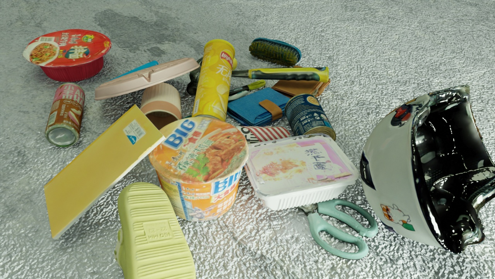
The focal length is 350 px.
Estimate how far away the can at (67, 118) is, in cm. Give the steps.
Edges: (70, 82), (60, 146)
Physical span parallel to the image plane ≈ 12.8 cm
Span in pixels = √((70 − 60)² + (146 − 82)²) = 65 px
Depth = focal length × physical span ÷ span in pixels = 350 × 12.8 ÷ 65 = 68.9 cm
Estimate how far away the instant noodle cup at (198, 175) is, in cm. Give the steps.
Edges: (197, 116), (197, 221)
Physical span parallel to the image plane ≈ 16.8 cm
Span in pixels = 221 − 116 = 105 px
Depth = focal length × physical span ÷ span in pixels = 350 × 16.8 ÷ 105 = 56.0 cm
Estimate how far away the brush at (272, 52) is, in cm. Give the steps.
Edges: (251, 44), (300, 58)
Physical span parallel to the image plane ≈ 14.0 cm
Span in pixels = √((300 − 251)² + (58 − 44)²) = 51 px
Depth = focal length × physical span ÷ span in pixels = 350 × 14.0 ÷ 51 = 96.1 cm
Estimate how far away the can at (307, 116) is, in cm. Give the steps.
Edges: (309, 94), (333, 139)
Physical span parallel to the image plane ≈ 10.3 cm
Span in pixels = √((333 − 309)² + (139 − 94)²) = 51 px
Depth = focal length × physical span ÷ span in pixels = 350 × 10.3 ÷ 51 = 70.7 cm
